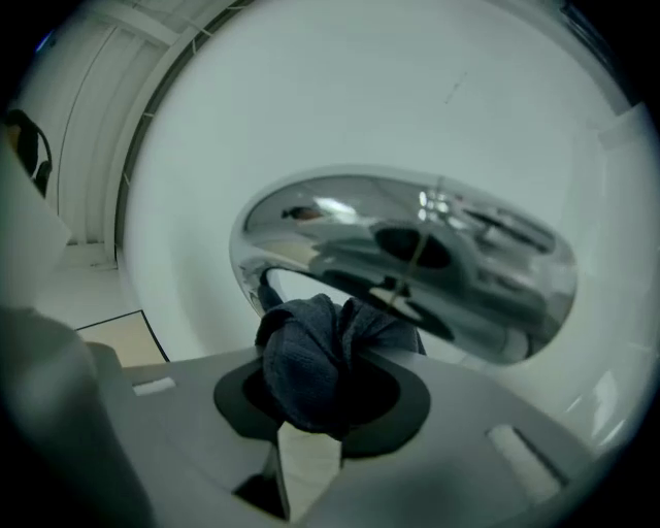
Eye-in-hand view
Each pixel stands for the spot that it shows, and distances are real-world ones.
The distance separating point (202, 154) and point (216, 277) is roughly 27.2 cm.
In camera coordinates, point (357, 158) has a depth of 16.9 cm.
The distance separating point (207, 269) and point (357, 158) is roughly 32.0 cm.
In this photo, of point (402, 146) and point (216, 277), the one closer to the camera is point (402, 146).
The camera is separated from point (203, 267) by 26.7 cm.
The camera is separated from point (207, 269) by 26.3 cm.
The depth of point (187, 192) is 27.3 cm.
